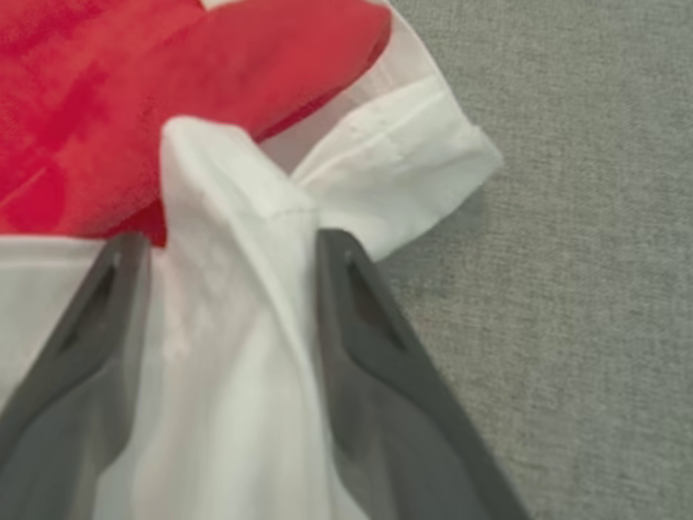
<question>Distance between the spot at pixel [588, 425] and the spot at pixel [410, 202] please
a) 2.7 centimetres
b) 5.3 centimetres</question>
<answer>b</answer>
<question>From the camera's point of view, is the spot at pixel [397, 204] more than 6 centimetres away?
a) Yes
b) No</question>
<answer>a</answer>
<question>How much distance lies between the spot at pixel [573, 455] and the spot at pixel [397, 204], point to point?
a) 5.6 centimetres
b) 2.7 centimetres</question>
<answer>a</answer>
<question>What's the camera's distance to the spot at pixel [663, 328]?
a) 8.5 centimetres
b) 30.7 centimetres
c) 16.2 centimetres</question>
<answer>c</answer>
<question>Give me the range from the camera to the spot at pixel [410, 202].
a) 44.3 centimetres
b) 25.2 centimetres
c) 8.1 centimetres
d) 14.3 centimetres</question>
<answer>d</answer>
